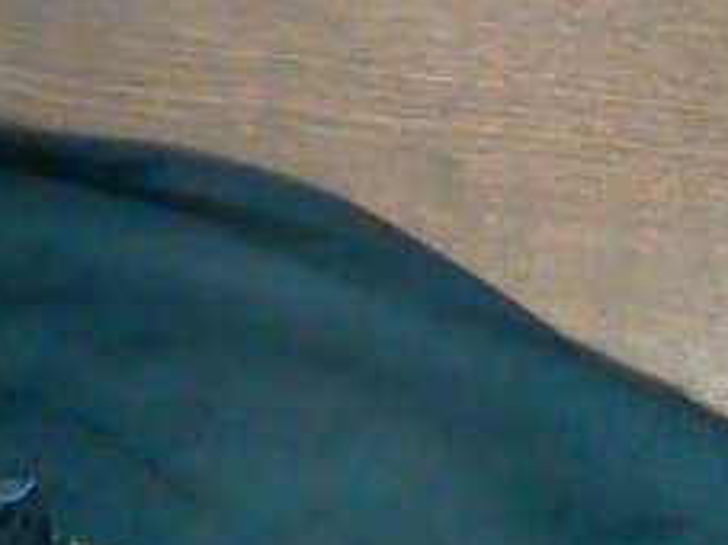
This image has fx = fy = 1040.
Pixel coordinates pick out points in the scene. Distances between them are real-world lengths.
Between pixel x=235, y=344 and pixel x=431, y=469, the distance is 10 centimetres.
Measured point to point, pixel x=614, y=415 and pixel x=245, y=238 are 18 centimetres apart.
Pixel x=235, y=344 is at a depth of 46 centimetres.
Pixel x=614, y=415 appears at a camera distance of 44 centimetres.
